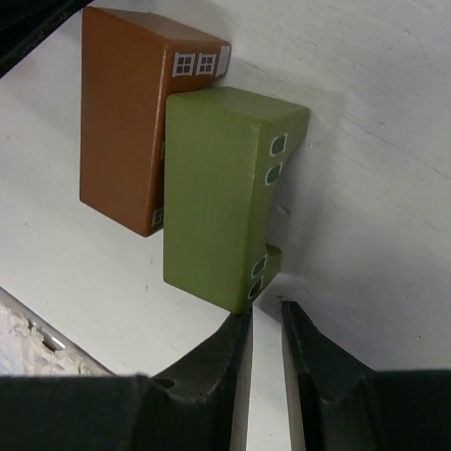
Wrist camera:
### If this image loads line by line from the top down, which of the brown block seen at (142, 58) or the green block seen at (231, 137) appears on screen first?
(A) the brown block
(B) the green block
A

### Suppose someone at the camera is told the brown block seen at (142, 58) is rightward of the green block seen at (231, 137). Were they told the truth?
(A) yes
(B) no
B

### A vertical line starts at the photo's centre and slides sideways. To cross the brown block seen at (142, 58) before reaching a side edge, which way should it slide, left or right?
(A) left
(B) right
A

